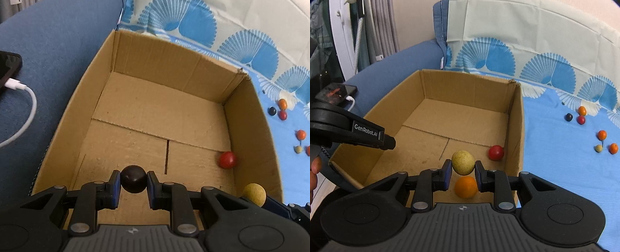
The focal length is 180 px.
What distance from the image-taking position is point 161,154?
290mm

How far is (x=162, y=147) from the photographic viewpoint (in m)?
0.297

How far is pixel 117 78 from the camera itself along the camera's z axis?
0.351m

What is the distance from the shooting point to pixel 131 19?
1.645 ft

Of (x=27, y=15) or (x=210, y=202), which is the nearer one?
(x=210, y=202)

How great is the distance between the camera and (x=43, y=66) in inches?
7.24

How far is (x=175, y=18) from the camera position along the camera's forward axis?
50.8 centimetres

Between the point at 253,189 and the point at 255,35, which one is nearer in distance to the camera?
the point at 253,189

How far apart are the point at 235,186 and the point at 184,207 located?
0.845ft

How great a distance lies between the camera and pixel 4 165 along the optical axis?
0.126 meters

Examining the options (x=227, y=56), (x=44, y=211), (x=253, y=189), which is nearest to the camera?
(x=44, y=211)

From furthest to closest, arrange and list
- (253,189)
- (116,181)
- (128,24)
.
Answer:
(128,24), (253,189), (116,181)

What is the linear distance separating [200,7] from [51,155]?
0.582 metres

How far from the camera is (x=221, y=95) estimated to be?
381mm

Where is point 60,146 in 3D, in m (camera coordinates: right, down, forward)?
(-0.093, 0.020, 0.163)

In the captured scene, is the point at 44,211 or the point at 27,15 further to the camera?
the point at 27,15

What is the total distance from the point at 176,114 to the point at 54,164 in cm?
24.5

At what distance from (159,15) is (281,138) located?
0.531 meters

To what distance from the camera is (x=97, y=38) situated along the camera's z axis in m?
0.313

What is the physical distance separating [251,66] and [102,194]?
69.8cm

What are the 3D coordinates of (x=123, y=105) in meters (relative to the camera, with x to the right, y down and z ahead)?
(-0.057, -0.037, 0.319)

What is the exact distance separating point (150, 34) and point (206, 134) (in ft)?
1.256

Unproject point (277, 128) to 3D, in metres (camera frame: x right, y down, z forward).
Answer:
(0.381, 0.005, 0.471)
